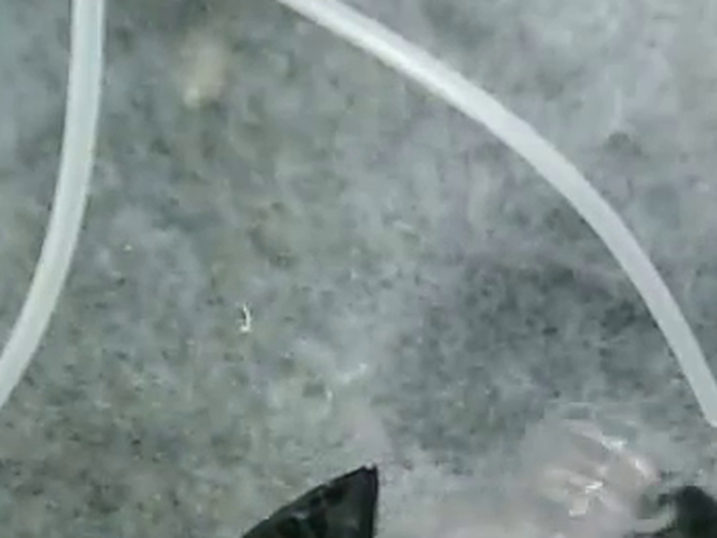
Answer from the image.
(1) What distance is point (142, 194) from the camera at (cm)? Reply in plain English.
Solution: Approximately 13.1cm.
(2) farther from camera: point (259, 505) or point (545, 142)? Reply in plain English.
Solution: It's point (259, 505).
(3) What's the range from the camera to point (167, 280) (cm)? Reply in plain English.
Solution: The depth is 13.3cm.
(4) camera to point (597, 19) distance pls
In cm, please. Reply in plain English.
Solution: Close to 11.5cm.
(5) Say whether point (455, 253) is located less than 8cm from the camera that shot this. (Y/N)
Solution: N
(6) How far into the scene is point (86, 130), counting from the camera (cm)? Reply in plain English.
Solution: Looks like 13.0cm.
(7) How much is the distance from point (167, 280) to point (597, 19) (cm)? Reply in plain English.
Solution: Looks like 6.6cm.
